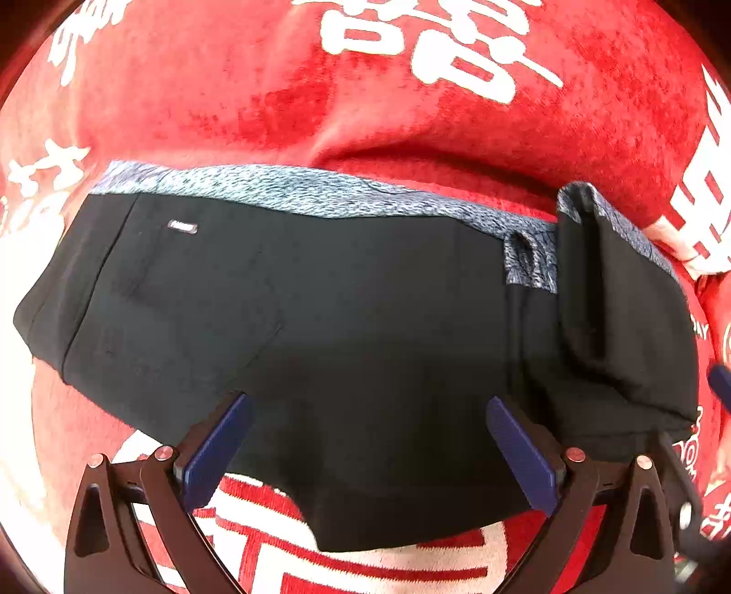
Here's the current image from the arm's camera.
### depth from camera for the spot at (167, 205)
Approximately 176 mm.

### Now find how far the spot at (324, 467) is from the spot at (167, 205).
The distance is about 223 mm.

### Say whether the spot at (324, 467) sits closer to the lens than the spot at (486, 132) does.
Yes.

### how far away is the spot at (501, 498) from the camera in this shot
It's about 126 mm away.

